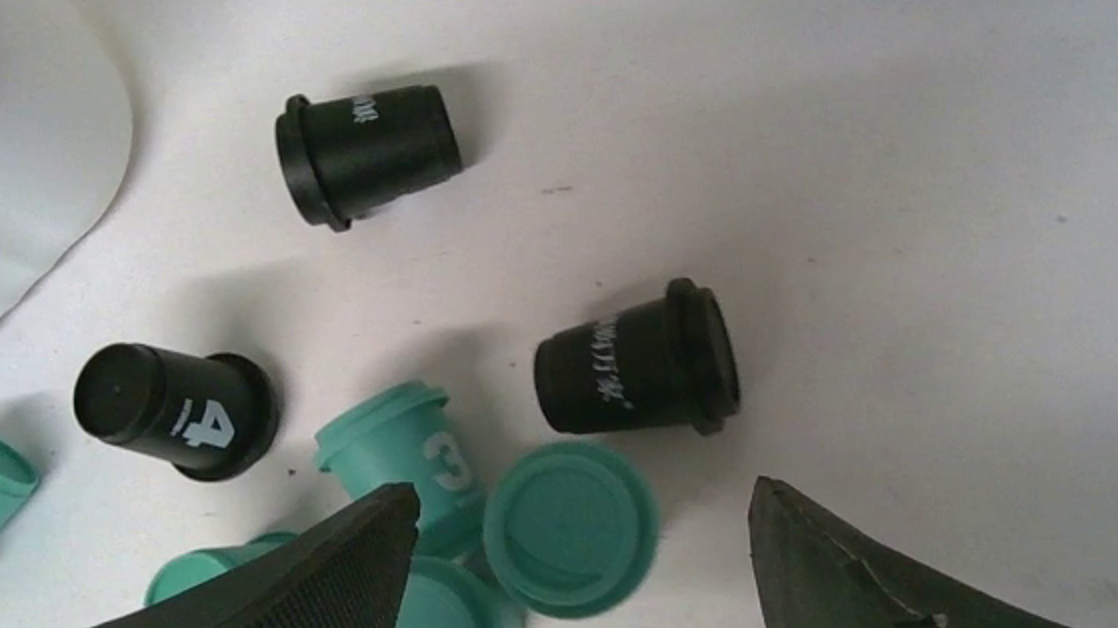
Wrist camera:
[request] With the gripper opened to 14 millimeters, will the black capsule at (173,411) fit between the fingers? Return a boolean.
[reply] False
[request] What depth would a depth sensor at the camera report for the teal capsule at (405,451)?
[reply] 180 millimeters, roughly.
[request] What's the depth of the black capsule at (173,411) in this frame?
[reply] Roughly 189 millimeters from the viewpoint.
